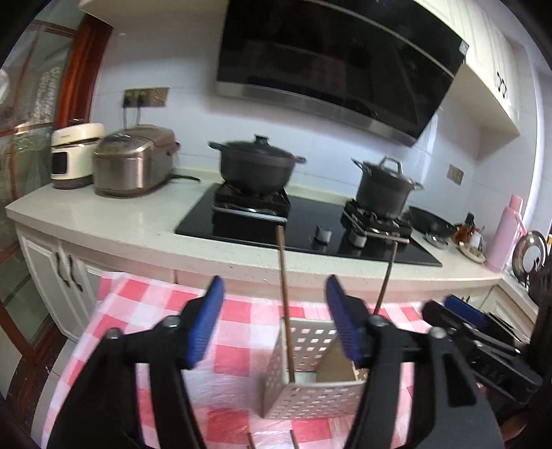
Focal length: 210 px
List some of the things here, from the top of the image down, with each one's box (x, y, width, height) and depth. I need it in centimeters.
wall power socket: [122, 87, 47, 21]; 71.4 cm
silver rice cooker: [92, 124, 88, 73]; 50.1 cm
black cooking pot: [208, 135, 98, 59]; 53.4 cm
round metal lid: [223, 135, 73, 24]; 57.0 cm
black cooking pot: [352, 156, 72, 63]; 62.0 cm
round metal lid: [362, 156, 58, 29]; 62.3 cm
black gas stove: [175, 184, 267, 83]; 56.1 cm
black frying pan: [408, 206, 48, 32]; 82.9 cm
white plastic basket: [263, 318, 103, 102]; 14.3 cm

